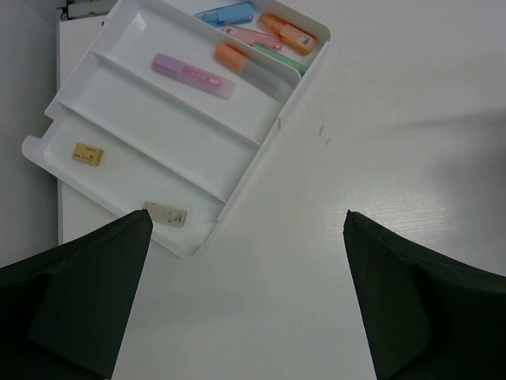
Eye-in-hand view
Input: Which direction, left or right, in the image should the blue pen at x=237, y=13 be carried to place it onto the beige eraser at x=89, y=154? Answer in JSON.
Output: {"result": "left"}
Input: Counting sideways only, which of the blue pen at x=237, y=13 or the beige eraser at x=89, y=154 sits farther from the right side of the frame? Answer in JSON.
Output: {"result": "the beige eraser"}
